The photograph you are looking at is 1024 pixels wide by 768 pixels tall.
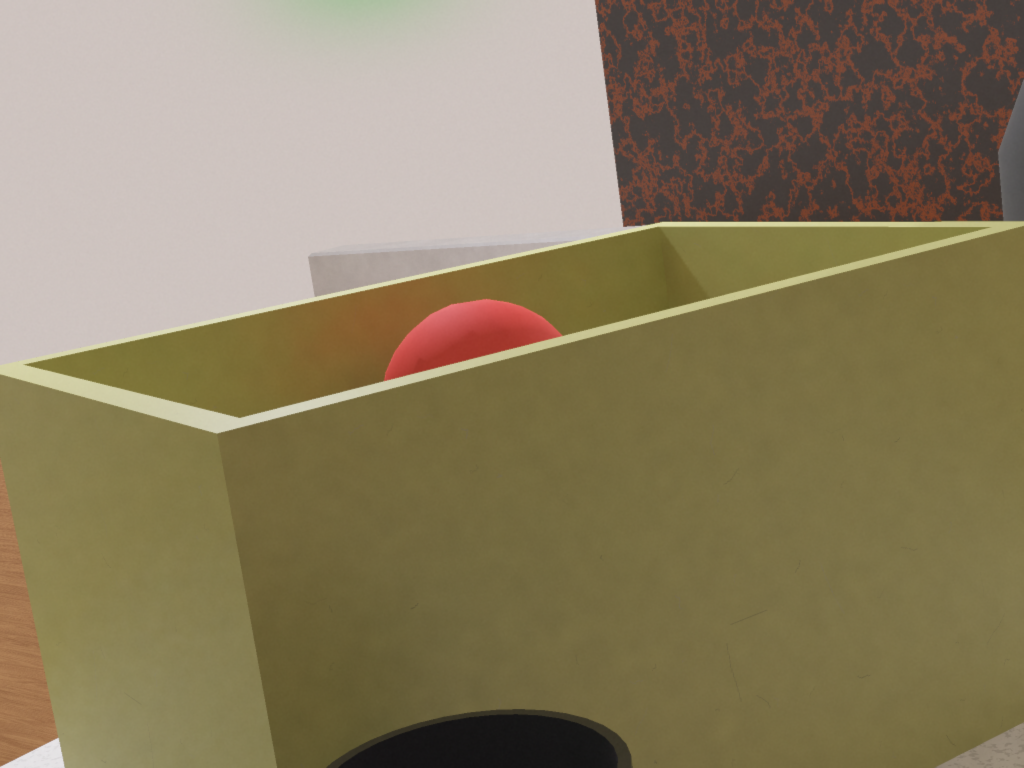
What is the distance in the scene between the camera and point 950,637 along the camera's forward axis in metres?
0.53

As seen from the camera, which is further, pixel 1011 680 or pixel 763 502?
pixel 1011 680

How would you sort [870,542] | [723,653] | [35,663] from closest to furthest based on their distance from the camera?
[723,653] < [870,542] < [35,663]

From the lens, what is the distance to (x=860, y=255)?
1.933ft

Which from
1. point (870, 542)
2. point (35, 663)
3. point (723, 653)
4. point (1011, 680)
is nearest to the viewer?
point (723, 653)

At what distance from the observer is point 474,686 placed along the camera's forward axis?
0.42 m

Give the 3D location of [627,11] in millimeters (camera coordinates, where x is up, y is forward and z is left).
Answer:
(1374, 5862, -426)

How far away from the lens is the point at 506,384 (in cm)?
41.9

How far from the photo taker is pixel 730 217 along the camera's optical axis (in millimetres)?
5654

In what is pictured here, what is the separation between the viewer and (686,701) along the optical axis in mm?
463

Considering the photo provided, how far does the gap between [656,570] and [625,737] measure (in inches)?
1.90

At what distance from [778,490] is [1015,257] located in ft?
0.41

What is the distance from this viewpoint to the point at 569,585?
17.16 inches

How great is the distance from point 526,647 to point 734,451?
88 mm

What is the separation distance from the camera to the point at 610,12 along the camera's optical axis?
19.498 ft

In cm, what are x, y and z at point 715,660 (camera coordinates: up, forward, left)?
(-8.1, 46.8, -6.0)

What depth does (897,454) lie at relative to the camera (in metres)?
0.50

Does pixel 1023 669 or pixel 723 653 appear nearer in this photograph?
pixel 723 653

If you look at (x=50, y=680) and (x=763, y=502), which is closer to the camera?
(x=763, y=502)

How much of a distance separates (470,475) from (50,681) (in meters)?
0.22

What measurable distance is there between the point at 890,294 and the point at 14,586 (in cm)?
359.5

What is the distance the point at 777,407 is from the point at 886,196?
473.3cm

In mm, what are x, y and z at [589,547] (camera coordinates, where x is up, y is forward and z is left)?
(-45, 439, -21)
